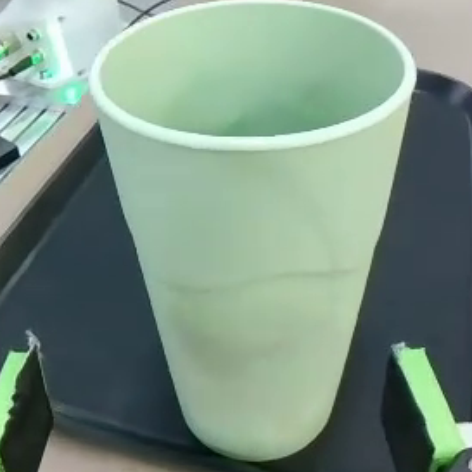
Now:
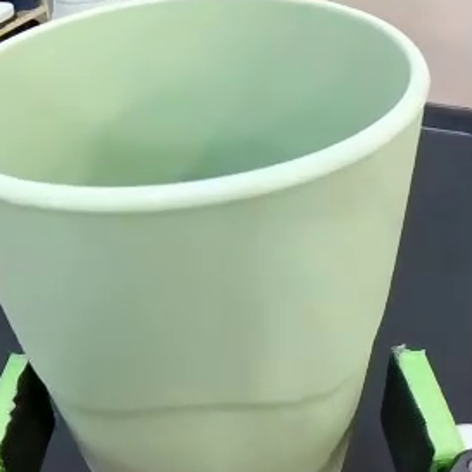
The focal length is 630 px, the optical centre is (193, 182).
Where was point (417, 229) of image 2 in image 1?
hidden
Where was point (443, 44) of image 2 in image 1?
[394, 9]
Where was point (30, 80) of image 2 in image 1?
[133, 66]
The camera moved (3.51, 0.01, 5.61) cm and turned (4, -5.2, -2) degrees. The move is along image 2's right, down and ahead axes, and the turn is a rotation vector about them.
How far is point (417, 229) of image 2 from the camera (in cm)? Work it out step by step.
Match in image 1: hidden, so can't triangulate
Depth ≈ 31.3 cm
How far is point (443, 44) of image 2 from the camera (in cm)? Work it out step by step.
Match in image 1: (394, 9)
Lens distortion: too large to triangulate
Depth ≈ 52.2 cm
